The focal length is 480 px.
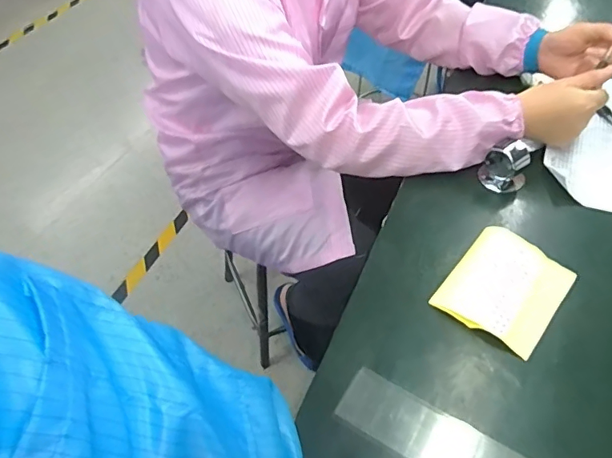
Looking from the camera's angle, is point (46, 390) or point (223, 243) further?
point (223, 243)

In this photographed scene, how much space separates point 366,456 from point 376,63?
137.9cm

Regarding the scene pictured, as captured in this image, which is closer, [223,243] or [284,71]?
[284,71]

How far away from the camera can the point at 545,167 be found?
0.590 metres

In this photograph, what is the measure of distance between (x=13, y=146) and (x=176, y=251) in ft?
3.411

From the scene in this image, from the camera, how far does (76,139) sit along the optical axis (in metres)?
2.015

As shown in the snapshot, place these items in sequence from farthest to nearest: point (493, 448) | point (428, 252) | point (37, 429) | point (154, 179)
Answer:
point (154, 179), point (428, 252), point (493, 448), point (37, 429)

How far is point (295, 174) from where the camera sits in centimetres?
82.2

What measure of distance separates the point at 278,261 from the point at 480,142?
0.374 meters

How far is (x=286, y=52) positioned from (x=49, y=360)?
469mm

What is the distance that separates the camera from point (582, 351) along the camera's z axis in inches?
16.88

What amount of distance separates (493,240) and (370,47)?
46.34 inches

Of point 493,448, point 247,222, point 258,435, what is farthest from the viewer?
point 247,222

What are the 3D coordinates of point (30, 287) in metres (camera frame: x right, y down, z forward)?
(-0.101, 0.021, 0.175)

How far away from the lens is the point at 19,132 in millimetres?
1996

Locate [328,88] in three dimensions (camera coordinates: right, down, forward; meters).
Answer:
(0.026, -0.169, 0.572)

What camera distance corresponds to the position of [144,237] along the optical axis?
1.503m

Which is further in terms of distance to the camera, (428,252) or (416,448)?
(428,252)

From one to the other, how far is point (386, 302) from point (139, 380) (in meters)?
0.312

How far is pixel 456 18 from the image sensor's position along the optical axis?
2.422 feet

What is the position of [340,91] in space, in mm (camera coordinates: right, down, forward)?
(43, -168, 580)

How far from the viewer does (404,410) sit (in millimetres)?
409

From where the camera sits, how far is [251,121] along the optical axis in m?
0.731
